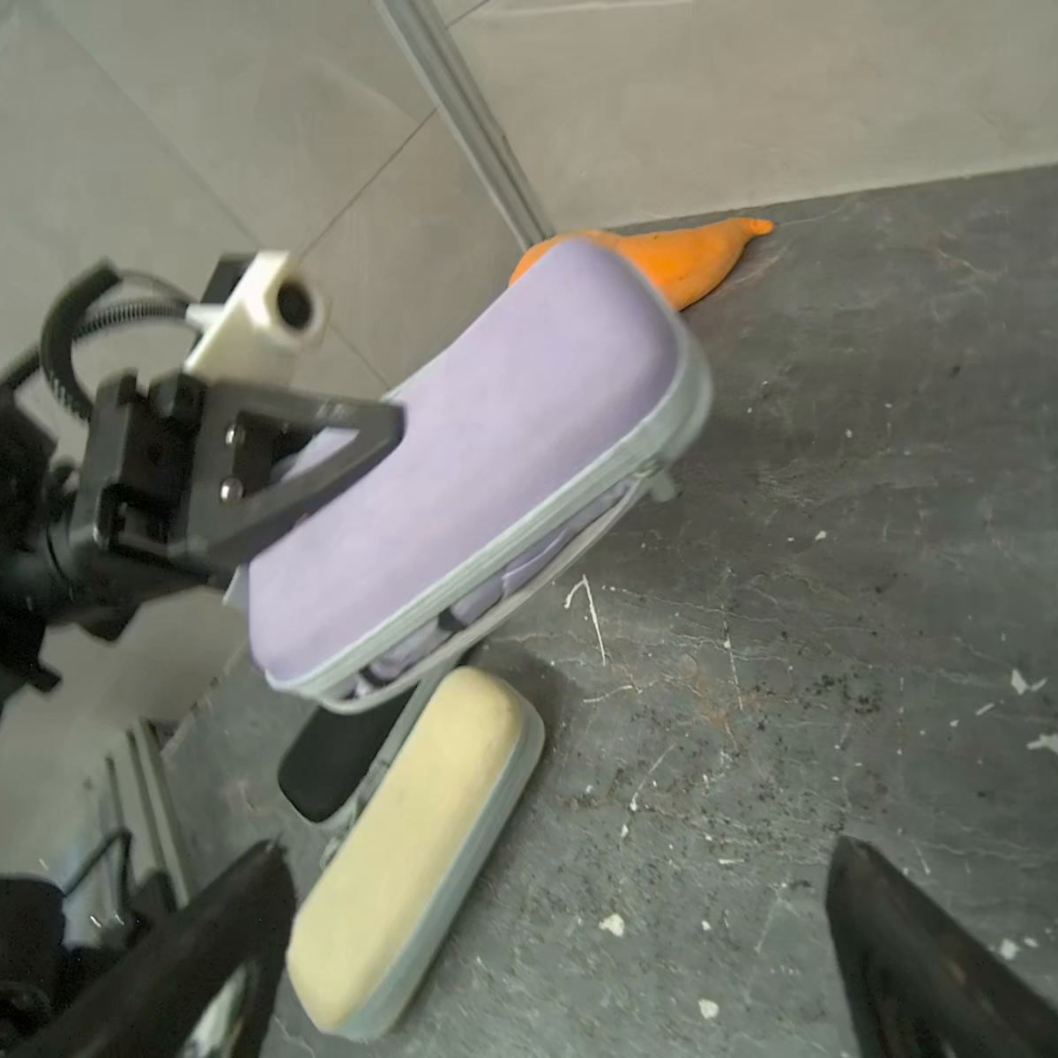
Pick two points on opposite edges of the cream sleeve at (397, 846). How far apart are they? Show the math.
Actual size ≈ 7.4 cm
Opposite edges: (355, 824), (471, 887)
Apparent size = √((471 - 355)² + (887 - 824)²) = 132 px
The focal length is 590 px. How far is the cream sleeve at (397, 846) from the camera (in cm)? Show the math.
Depth = focal length · actual size / apparent size = 590 · 7.4 / 132 = 33.1 cm
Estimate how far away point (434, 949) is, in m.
0.30
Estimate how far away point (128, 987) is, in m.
0.06
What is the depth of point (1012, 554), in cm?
27.7
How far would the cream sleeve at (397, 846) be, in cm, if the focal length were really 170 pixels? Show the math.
Depth = focal length · actual size / apparent size = 170 · 7.4 / 132 = 9.5 cm
